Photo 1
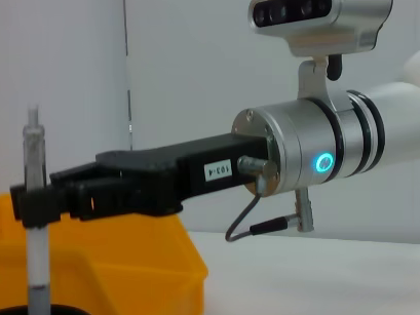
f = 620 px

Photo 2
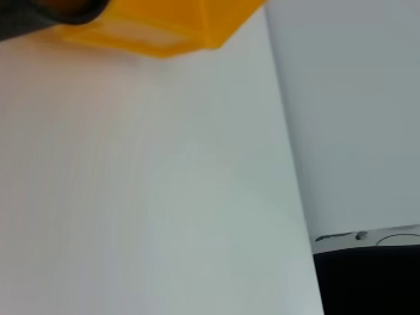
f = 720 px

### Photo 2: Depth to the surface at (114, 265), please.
41.7 centimetres, roughly.

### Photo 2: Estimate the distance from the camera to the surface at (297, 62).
The depth is 78.0 centimetres.

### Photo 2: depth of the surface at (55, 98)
I'd estimate 39.5 centimetres.

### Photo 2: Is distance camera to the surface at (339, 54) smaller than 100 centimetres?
yes

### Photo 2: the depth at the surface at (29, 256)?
Its depth is about 35.0 centimetres.

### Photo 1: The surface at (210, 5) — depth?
I'd say 83.8 centimetres.

